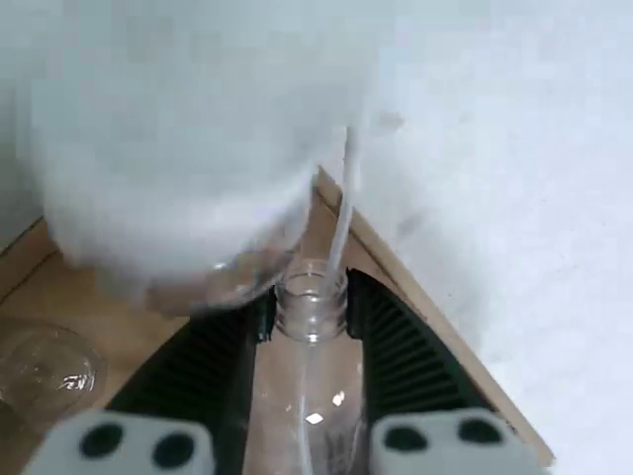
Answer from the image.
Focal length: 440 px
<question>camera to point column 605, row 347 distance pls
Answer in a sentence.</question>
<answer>Looking through the camera, point column 605, row 347 is about 0.205m away.</answer>
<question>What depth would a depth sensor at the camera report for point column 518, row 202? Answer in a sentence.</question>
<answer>In camera coordinates, point column 518, row 202 has a depth of 0.186m.</answer>
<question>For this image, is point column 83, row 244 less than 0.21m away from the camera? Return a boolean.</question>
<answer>True</answer>
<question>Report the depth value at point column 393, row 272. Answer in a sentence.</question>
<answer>The distance between the camera and point column 393, row 272 comes out to 0.180m.</answer>
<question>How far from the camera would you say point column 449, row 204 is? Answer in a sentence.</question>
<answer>Along the camera's viewing axis, point column 449, row 204 is 0.182m out.</answer>
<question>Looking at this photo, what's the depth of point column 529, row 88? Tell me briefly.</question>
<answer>Point column 529, row 88 sits 0.177m from the camera.</answer>
